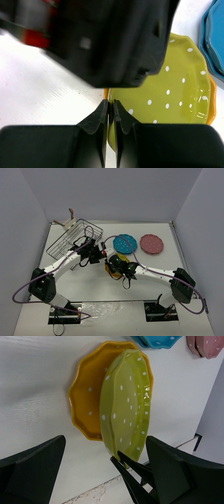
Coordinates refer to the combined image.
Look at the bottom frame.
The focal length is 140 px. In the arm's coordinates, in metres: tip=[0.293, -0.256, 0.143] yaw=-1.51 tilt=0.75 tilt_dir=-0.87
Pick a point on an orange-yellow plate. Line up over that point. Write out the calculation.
Orange-yellow plate: at (86, 402)
Where the gripper would land: (65, 406)
Gap right in the image ~ 0.035 m
Gap up in the image ~ 0.003 m
Image right, in the arm's axes = (cos(yaw), sin(yaw)) = (cos(-1.51), sin(-1.51)) = (0.061, -0.998)
Image up, in the arm's axes = (-sin(yaw), cos(yaw)) = (0.998, 0.061)
Move = gap right * image right + gap up * image up = 0.035 * (0.061, -0.998) + 0.003 * (0.998, 0.061) = (0.005, -0.035) m
Target = tip + move = (0.293, -0.256) + (0.005, -0.035) = (0.298, -0.291) m
Length of the move = sqrt(0.005**2 + (-0.035)**2) = 0.035 m
Lined up already (within 0.02 m)? 0.035 >= 0.02, so no
